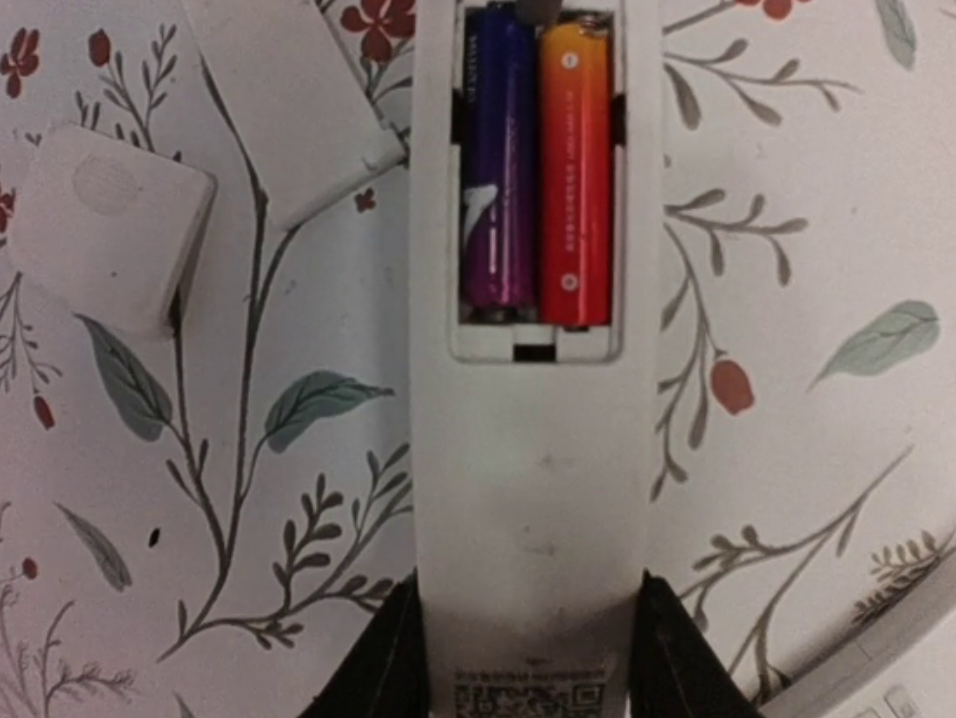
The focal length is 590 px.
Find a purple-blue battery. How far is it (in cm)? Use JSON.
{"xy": [501, 172], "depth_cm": 8.0}
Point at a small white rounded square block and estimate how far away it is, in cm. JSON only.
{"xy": [110, 212], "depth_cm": 9.5}
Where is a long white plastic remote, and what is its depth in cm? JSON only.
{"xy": [953, 661], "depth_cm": 8.9}
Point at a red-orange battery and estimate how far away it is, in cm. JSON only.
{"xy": [574, 61], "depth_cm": 7.8}
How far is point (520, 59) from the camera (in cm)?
7.9
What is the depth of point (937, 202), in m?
0.10
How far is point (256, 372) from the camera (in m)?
0.10
